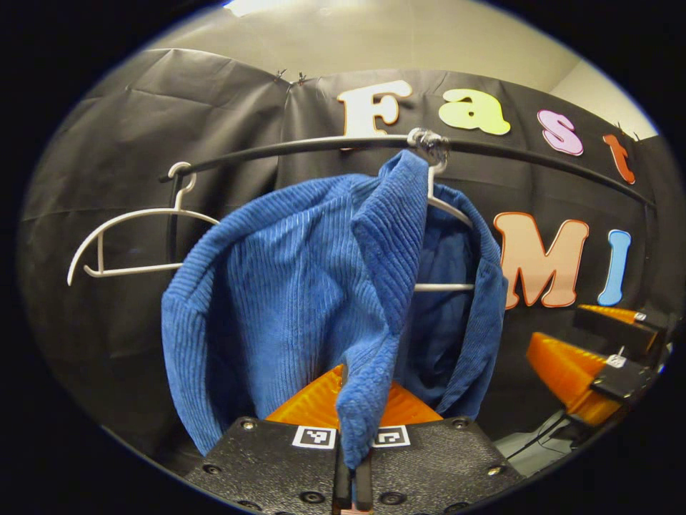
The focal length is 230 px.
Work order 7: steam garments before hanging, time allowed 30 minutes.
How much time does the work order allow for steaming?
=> 30 minutes
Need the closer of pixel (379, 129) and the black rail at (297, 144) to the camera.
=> The black rail at (297, 144).
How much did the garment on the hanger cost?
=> Can't tell from the photo.
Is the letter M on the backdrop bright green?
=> No, the letter M is a peach colour with an orange edge.
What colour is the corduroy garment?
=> The corduroy garment is blue.
